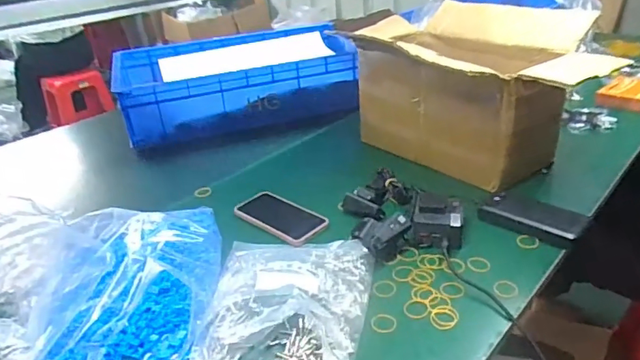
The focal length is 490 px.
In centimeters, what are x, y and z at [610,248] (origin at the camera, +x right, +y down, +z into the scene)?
(85.6, 20.1, 144.4)

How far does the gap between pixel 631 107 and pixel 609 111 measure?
0.055 metres

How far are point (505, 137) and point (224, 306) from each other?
20.85 inches

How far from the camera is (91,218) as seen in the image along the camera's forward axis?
0.749m

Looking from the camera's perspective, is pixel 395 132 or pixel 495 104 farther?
pixel 395 132

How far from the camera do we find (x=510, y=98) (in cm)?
79.9

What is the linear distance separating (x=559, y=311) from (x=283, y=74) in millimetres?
1093

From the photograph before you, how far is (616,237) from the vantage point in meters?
1.438

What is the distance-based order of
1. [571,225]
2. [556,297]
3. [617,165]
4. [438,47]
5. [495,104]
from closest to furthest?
[571,225] < [495,104] < [617,165] < [438,47] < [556,297]

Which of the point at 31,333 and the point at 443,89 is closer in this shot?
the point at 31,333

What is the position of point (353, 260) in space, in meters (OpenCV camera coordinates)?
(0.049, 0.117, 0.714)

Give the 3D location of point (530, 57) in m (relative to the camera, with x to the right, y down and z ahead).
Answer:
(0.403, -0.234, 0.948)

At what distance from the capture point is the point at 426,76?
88.9 cm

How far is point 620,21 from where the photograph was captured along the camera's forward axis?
2.361m

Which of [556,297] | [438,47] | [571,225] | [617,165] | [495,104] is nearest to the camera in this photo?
[571,225]

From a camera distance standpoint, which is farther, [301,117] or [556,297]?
[556,297]

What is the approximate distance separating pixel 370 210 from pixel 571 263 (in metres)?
0.988

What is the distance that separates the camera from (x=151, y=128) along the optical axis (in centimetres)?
119.7

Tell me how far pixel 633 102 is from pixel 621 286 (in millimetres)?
598

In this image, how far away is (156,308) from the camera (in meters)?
0.674

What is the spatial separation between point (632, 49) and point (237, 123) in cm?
134.6

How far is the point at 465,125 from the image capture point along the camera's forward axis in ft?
2.860

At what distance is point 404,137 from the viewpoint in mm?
997
